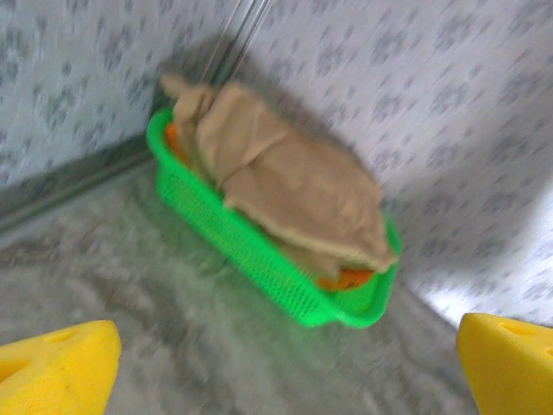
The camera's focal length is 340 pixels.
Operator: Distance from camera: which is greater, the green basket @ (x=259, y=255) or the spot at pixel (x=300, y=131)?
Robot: spot at pixel (x=300, y=131)
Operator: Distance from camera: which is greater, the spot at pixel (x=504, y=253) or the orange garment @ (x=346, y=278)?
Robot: spot at pixel (x=504, y=253)
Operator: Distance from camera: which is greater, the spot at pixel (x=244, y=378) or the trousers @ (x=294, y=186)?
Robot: trousers @ (x=294, y=186)
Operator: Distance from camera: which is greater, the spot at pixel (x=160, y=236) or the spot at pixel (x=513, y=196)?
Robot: spot at pixel (x=513, y=196)
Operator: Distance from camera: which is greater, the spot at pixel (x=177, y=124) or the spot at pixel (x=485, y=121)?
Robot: spot at pixel (x=485, y=121)
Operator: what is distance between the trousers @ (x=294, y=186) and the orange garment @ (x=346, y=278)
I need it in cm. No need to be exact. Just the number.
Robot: 14
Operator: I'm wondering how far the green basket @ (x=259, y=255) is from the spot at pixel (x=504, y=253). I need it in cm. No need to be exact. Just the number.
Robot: 43
